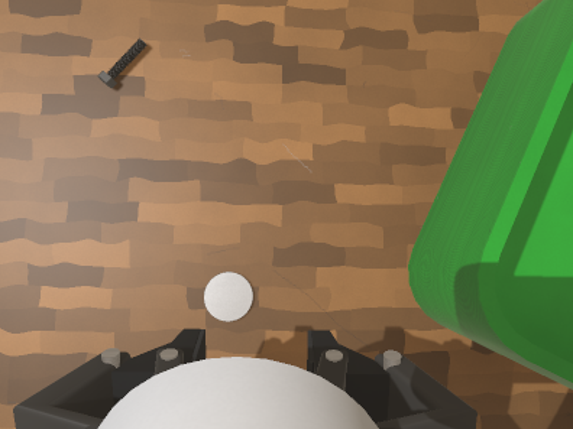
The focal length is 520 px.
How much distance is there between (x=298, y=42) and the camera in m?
0.25

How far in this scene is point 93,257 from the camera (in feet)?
0.77

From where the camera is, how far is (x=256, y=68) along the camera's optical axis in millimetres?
244

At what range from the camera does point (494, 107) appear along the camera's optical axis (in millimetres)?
225

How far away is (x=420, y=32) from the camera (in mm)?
251

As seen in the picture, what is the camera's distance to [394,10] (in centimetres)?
25.1

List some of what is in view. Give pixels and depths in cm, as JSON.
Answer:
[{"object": "coin", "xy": [227, 296], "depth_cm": 23.5}, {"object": "bolt", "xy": [122, 64], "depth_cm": 23.4}]

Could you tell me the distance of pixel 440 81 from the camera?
25.0cm

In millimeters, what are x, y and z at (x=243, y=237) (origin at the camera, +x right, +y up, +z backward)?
(-20, -10, -239)

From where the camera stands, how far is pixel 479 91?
0.826 feet

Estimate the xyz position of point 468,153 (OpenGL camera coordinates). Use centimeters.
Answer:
(8.1, 2.7, -23.0)

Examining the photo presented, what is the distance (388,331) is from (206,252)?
0.299 ft
